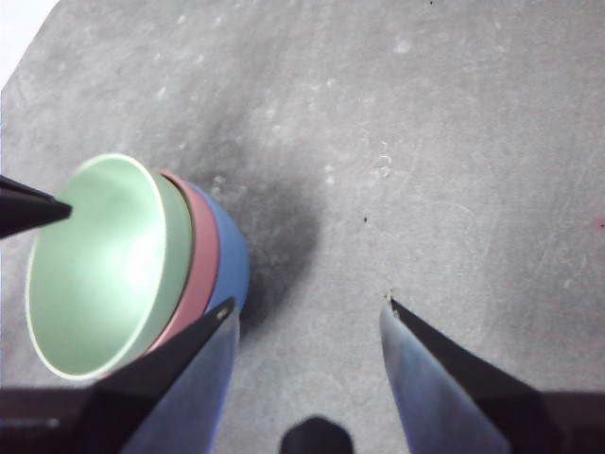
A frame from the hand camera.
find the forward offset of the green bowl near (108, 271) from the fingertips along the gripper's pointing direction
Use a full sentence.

The fingertips would come level with the green bowl near (108, 271) after a forward move of 7 in.

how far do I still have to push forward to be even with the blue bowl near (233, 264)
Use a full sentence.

The approach depth from the fingertips to the blue bowl near (233, 264) is about 5 in.

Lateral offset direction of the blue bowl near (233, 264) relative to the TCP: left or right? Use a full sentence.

The side of the gripper that the blue bowl near (233, 264) is on is the left.

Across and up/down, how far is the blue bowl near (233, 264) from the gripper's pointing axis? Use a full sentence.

The alignment correction needed for the blue bowl near (233, 264) in the gripper's frame is 2 in left and 2 in down.

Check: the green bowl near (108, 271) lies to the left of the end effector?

yes

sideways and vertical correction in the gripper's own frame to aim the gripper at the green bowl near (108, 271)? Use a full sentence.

The in-plane displacement from the gripper axis to the green bowl near (108, 271) amounts to 6 in left and 3 in down.

